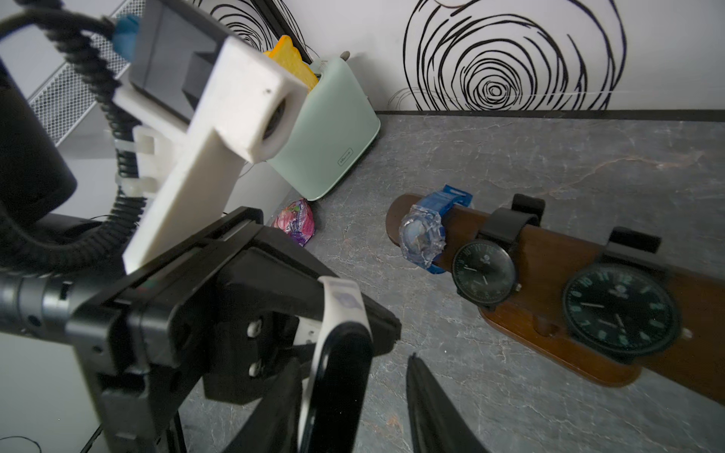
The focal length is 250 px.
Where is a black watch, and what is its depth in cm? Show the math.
Location: (484, 271)
Opposite edges: (476, 305), (507, 208)
Apparent size = √((507 - 476)² + (305 - 208)²) = 102 px
Actual size ≈ 6.3 cm
Distance = focal length · actual size / apparent size = 250 · 6.3 / 102 = 15.4 cm
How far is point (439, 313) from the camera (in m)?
0.32
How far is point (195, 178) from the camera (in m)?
0.09
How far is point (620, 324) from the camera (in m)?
0.12
